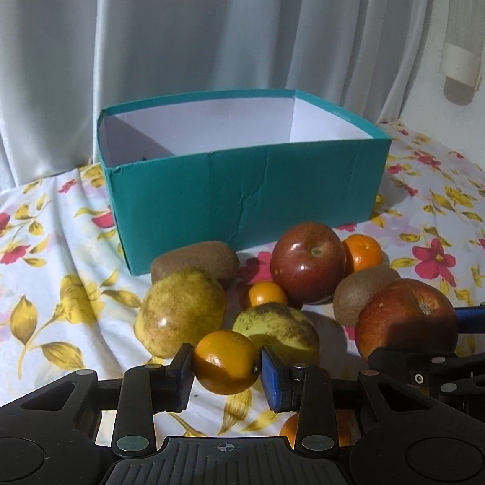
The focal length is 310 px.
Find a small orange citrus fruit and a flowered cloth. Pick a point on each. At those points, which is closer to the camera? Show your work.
Small orange citrus fruit: pixel (226, 363), depth ≈ 12.8 cm
Flowered cloth: pixel (27, 294), depth ≈ 26.5 cm
Comparison: 12.8 < 26.5
Answer: small orange citrus fruit
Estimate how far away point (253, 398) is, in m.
0.20
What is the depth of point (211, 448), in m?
0.06
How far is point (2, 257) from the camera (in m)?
0.30
